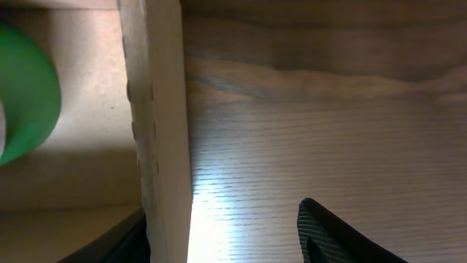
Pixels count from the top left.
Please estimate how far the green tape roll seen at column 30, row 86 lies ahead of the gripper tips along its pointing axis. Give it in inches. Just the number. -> 1.6
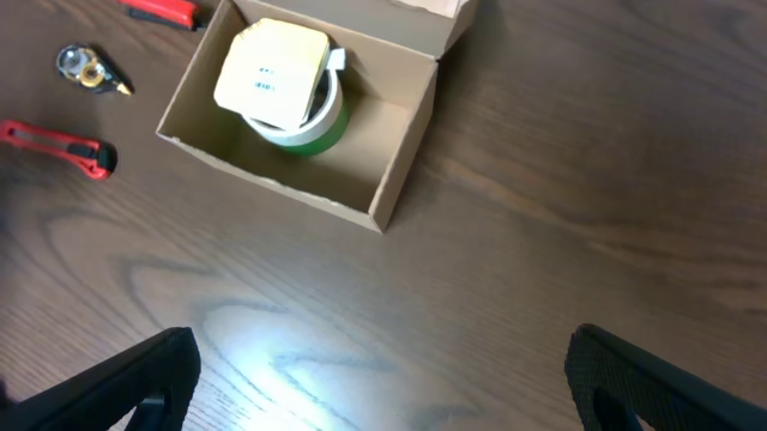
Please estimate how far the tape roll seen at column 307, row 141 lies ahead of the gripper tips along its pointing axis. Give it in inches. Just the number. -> 10.6
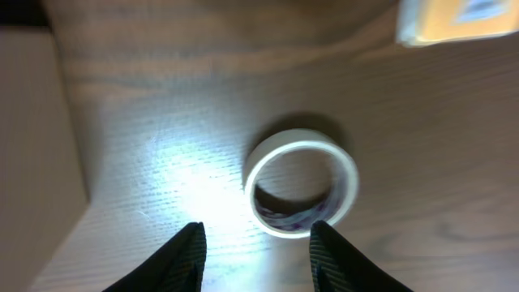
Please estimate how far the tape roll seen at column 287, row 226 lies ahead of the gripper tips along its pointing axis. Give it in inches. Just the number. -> 4.1
